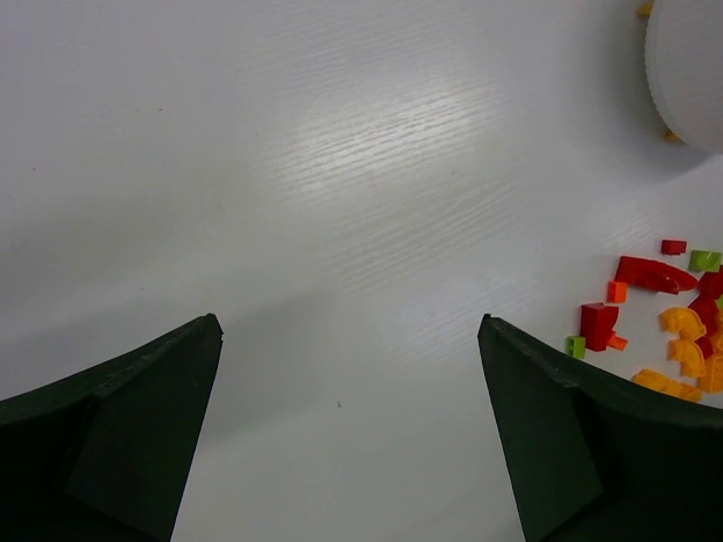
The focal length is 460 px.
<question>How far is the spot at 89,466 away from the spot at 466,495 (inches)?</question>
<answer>Around 11.7 inches</answer>
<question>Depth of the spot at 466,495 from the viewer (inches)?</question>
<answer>Around 12.6 inches</answer>
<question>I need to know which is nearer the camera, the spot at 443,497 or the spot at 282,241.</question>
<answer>The spot at 282,241</answer>
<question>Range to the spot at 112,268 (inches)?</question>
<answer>Around 9.2 inches</answer>
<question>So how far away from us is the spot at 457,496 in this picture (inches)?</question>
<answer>Around 12.5 inches</answer>
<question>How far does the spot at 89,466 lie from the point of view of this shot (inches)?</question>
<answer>Around 3.2 inches</answer>
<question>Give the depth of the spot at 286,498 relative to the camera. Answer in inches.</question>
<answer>Around 11.0 inches</answer>
